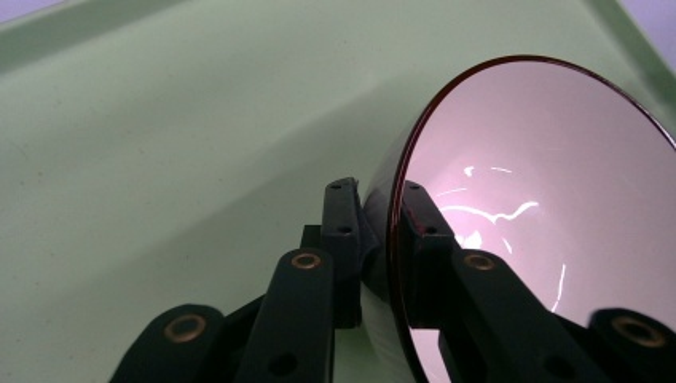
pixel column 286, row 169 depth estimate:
137 millimeters.
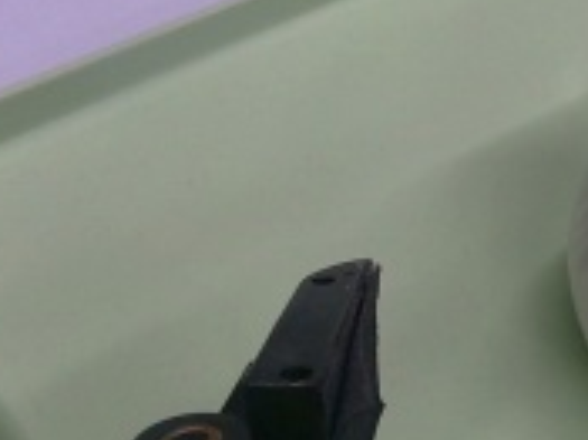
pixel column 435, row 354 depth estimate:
199 millimeters.
